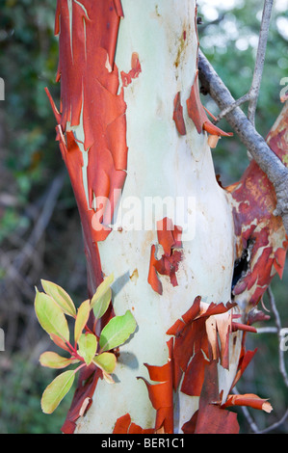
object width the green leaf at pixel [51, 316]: 0.9 in
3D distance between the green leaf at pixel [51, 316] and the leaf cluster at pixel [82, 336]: 1.3 in
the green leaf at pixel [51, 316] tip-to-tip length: 2.0 in
